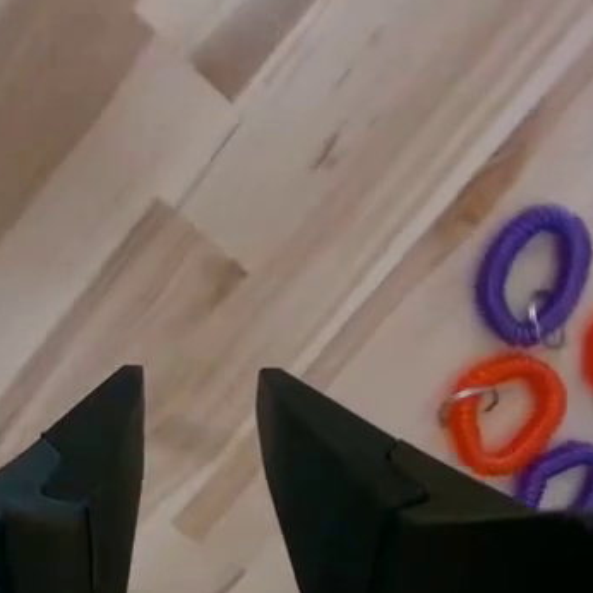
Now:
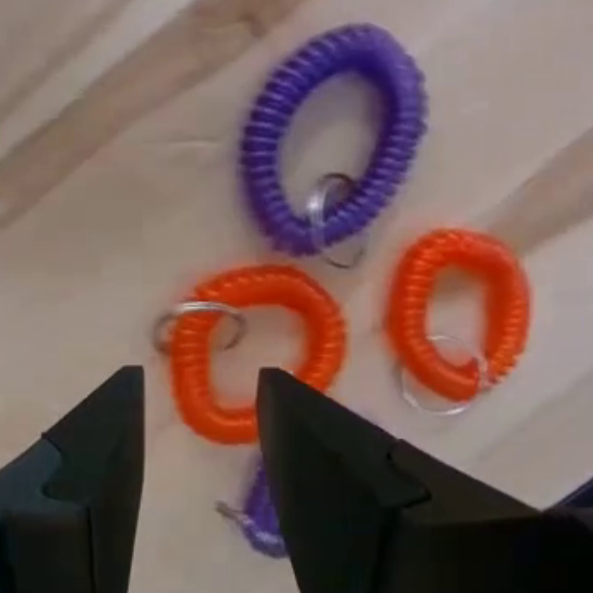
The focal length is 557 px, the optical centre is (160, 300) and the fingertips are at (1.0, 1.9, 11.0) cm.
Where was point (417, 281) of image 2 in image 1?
out of view
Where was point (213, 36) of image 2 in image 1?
[450, 231]
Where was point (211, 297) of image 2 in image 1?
[473, 384]
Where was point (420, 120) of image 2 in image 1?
[589, 248]
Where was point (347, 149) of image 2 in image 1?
[543, 274]
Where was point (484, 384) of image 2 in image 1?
out of view
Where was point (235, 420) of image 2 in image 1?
[501, 459]
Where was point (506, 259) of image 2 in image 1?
out of view
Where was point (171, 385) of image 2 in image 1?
[454, 444]
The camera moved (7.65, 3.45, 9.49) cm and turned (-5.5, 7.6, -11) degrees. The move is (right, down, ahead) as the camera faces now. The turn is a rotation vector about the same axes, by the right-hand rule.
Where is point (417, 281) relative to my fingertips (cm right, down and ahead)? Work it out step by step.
Match in image 1: out of view, so can't triangulate
Depth by eye ~ 16.5 cm
Right of the camera = (x - centre x) * depth / focal length = (417 - 160) * 16.5 / 557 = 7.6 cm
Down from the camera = (y - centre y) * depth / focal length = (281 - 300) * 16.5 / 557 = -0.6 cm
Offset = (right, down, depth) - fingertips = (7.6, -0.6, 16.5) - (1.0, 1.9, 11.0) = (6.6, -2.5, 5.5) cm
Between the fingers? no
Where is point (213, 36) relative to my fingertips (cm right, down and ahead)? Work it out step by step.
Match in image 1: (450, 231)
Lens distortion: small
With the camera's turn undone = (450, 231) rotated by (5.5, -7.6, 11) degrees = (377, 229)
Parallax in y = 229 - 36 = 193 px
Pixels from centre = 229 - 300 = -71 px
Depth = (focal length * move down - pixels from centre * move ahead) / parallax = (557 * 3.45 - (-71) * 9.49) / 193 = (1921.65 - (-673.79)) / 193 = 2595.44 / 193 = 13.4 cm
Right of the camera = (x - centre x) * depth / focal length = (213 - 160) * 13.4 / 557 = 1.3 cm
Down from the camera = (y - centre y) * depth / focal length = (36 - 300) * 13.4 / 557 = -6.4 cm
Offset = (right, down, depth) - fingertips = (1.3, -6.4, 13.4) - (1.0, 1.9, 11.0) = (0.3, -8.3, 2.4) cm
Between the fingers? no
